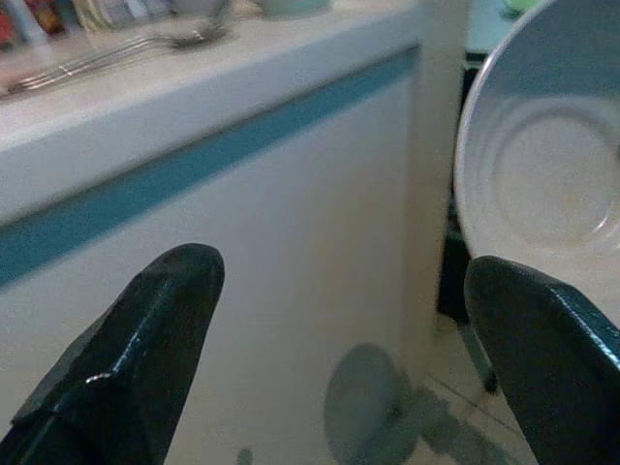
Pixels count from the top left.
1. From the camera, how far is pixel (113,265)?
279 millimetres.
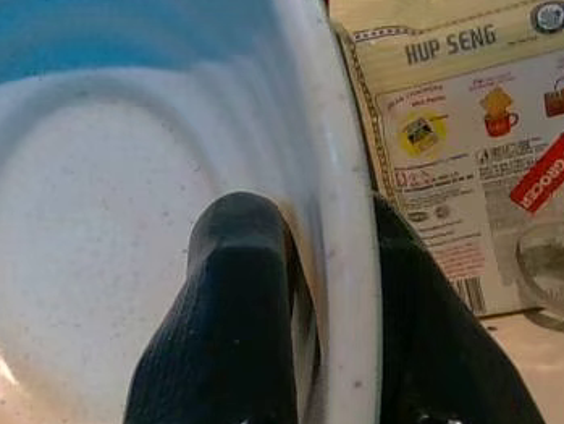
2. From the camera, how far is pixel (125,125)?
125 millimetres.
